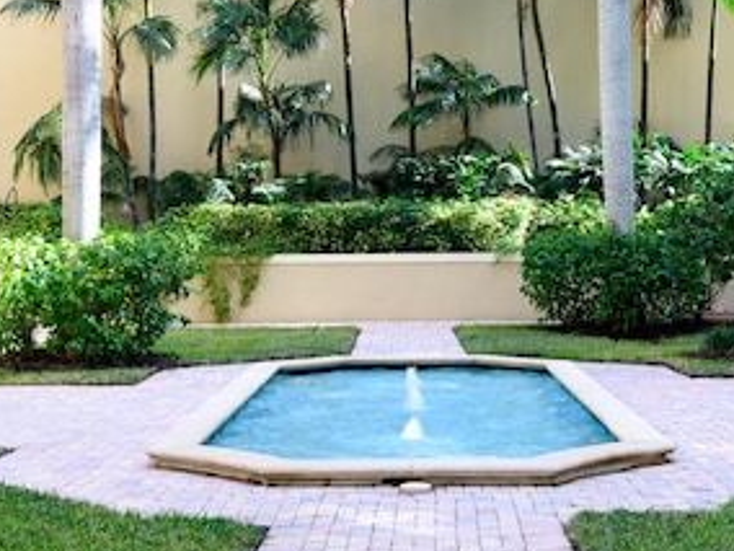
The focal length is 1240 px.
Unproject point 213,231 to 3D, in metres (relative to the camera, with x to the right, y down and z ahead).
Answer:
(-2.66, -0.77, 21.54)

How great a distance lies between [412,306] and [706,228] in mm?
7380

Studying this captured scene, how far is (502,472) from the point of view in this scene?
7501mm

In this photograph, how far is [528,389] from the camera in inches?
477

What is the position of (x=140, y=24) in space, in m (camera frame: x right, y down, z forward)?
(-4.47, -4.97, 24.59)

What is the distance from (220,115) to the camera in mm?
25741

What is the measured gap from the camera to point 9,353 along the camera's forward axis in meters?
13.8

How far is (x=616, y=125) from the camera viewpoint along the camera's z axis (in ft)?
55.7

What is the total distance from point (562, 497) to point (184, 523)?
2.19m

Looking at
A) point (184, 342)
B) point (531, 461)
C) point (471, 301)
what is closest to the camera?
point (531, 461)

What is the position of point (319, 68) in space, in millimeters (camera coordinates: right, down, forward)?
(-1036, -4514, 26938)

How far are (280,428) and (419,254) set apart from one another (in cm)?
1064

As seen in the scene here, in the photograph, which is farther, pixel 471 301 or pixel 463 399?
pixel 471 301

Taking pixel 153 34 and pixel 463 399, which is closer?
pixel 463 399

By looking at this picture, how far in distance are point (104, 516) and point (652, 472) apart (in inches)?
134

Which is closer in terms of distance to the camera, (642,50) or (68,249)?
(68,249)

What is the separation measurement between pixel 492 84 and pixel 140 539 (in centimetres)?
2073

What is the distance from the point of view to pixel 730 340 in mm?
14554

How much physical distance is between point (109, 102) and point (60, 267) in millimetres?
13748

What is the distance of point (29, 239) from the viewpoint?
13.4 m

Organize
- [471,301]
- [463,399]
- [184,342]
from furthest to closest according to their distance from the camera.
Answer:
[471,301] → [184,342] → [463,399]

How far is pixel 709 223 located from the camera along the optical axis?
14.1 metres

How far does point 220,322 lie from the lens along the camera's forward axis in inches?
810
